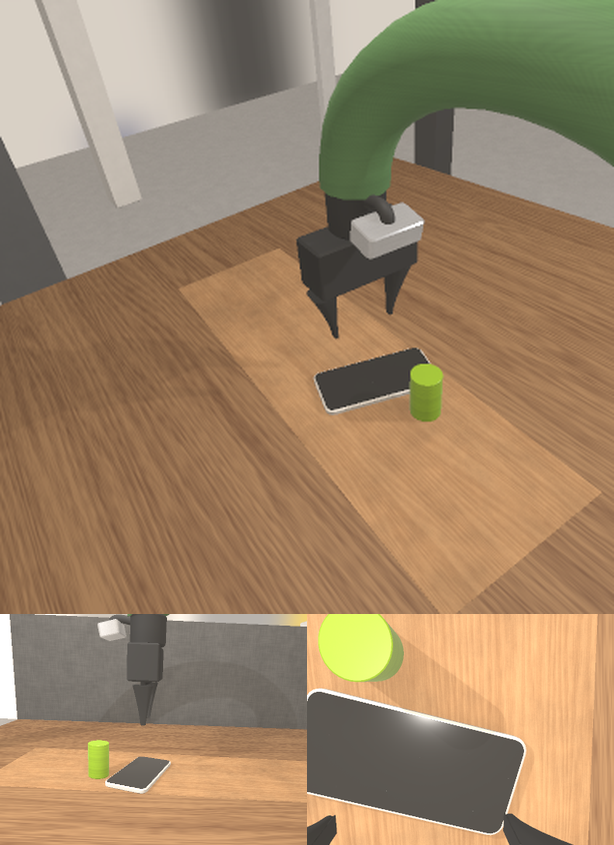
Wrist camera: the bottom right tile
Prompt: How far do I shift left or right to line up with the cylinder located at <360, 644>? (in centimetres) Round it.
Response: 3 cm left to line up with the cylinder located at <360, 644>.

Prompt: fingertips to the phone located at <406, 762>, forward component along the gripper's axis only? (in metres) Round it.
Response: 0.09 m ahead.

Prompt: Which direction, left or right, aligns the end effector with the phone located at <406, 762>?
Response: Should be left.

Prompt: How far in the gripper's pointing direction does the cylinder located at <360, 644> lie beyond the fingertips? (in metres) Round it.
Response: 0.04 m.

